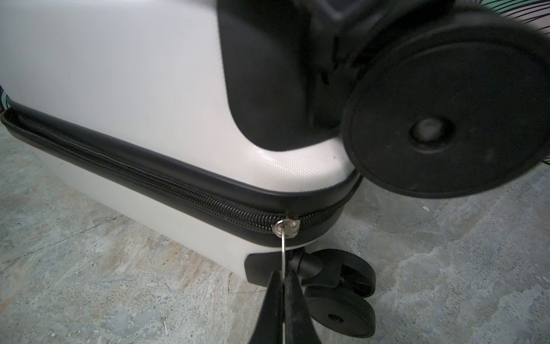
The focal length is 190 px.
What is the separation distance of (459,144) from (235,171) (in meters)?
0.09

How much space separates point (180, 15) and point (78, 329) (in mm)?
250

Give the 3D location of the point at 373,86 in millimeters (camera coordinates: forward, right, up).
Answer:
(62, 30, 25)

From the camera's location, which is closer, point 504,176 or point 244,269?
point 504,176

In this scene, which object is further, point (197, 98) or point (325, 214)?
point (325, 214)

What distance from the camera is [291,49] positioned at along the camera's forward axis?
6.5 cm

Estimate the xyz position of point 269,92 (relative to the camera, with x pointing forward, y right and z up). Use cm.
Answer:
(7.3, -0.4, 2.8)

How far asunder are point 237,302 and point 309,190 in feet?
0.49

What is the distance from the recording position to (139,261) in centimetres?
20.9

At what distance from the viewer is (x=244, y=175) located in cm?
9.7

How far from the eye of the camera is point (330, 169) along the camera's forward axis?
0.09 m

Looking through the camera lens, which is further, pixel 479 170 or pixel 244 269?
pixel 244 269

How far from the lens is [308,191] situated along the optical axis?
0.10 m

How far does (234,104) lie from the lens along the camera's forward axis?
7.8 cm

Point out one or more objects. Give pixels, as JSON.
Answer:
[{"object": "silver slider", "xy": [284, 227]}]

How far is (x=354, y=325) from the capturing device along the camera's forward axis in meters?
0.15

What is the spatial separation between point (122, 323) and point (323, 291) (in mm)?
180

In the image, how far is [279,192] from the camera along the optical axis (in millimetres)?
96
